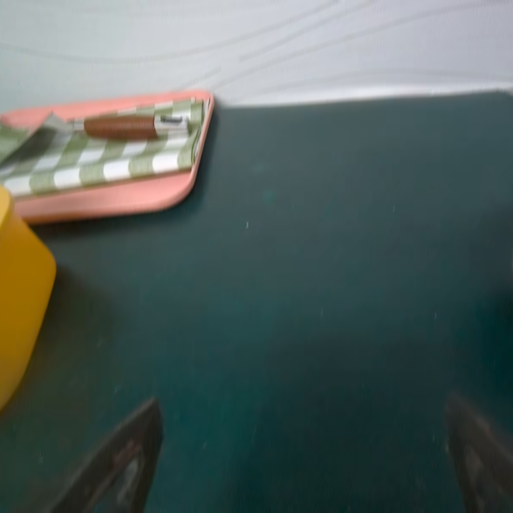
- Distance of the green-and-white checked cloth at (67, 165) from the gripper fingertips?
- 368 mm
